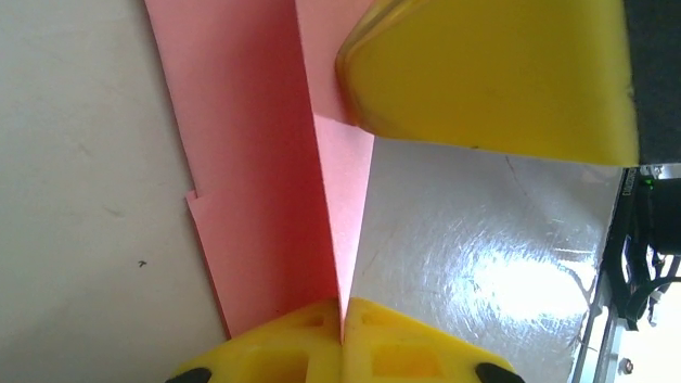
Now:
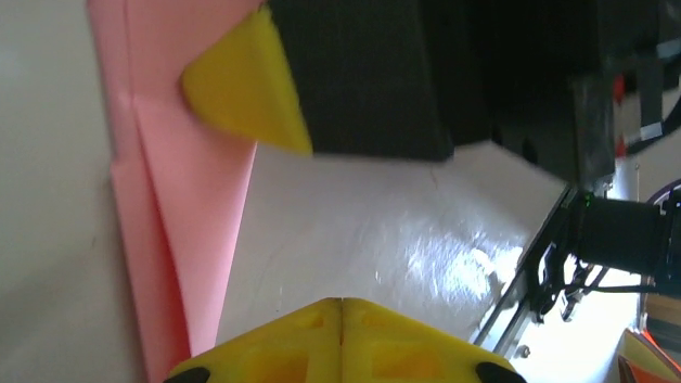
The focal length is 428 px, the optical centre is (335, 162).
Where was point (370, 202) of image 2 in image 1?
[454, 196]
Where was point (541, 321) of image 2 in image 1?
[635, 328]
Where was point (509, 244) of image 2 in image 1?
[588, 241]
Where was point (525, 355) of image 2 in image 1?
[628, 370]
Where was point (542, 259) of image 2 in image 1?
[623, 255]
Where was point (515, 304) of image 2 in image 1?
[604, 310]
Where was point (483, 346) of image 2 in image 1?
[586, 364]
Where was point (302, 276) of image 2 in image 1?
[398, 294]
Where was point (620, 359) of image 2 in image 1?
out of view
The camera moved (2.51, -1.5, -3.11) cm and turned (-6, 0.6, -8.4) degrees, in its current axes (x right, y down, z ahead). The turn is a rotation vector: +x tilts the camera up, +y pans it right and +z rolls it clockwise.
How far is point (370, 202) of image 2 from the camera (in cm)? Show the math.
Same point in image 1: (454, 196)
Lens distortion: small
Corrected for the turn = (454, 196) rotated by (6, -0.6, 8.4) degrees = (446, 168)
Disparity in x = 446 - 370 = 76 px
Pixels from centre = 446 - 335 = 111 px
Depth = (focal length * move right - pixels from centre * move ahead) / disparity = (428 * 2.51 - 111 * (-3.11)) / 76 = (1074.28 - (-345.21)) / 76 = 1419.49 / 76 = 18.7 cm
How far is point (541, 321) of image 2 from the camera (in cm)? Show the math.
Same point in image 1: (635, 328)
Lens distortion: small
Corrected for the turn = (635, 328) rotated by (6, -0.6, 8.4) degrees = (594, 317)
Disparity in x = 594 - 541 = 53 px
Pixels from centre = 594 - 335 = 259 px
Depth = (focal length * move right - pixels from centre * move ahead) / disparity = (428 * 2.51 - 259 * (-3.11)) / 53 = (1074.28 - (-805.49)) / 53 = 1879.77 / 53 = 35.5 cm
